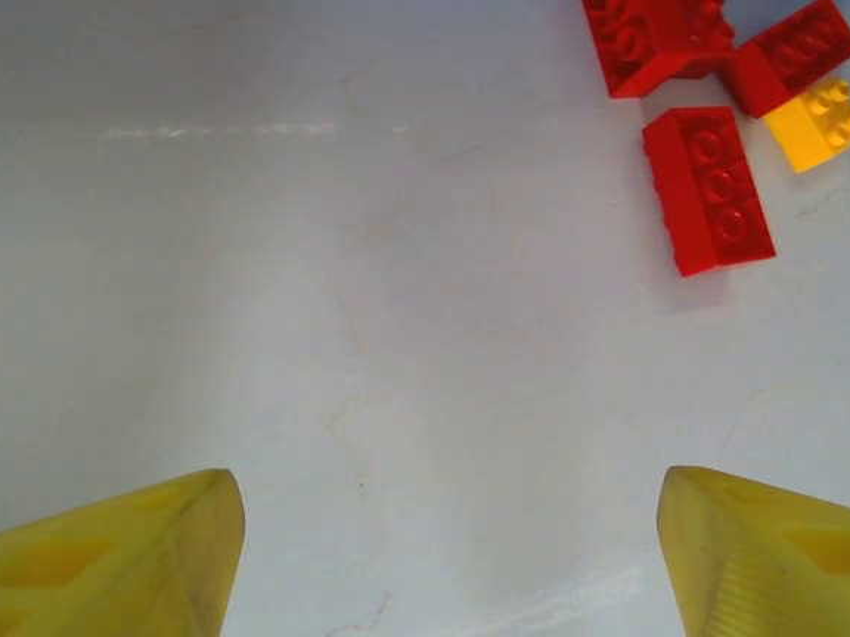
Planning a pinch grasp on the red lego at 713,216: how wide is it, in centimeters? Best guess: 3.7 cm.
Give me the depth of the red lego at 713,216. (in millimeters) About 218 mm.
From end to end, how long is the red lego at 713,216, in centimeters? It's about 6.3 cm long.
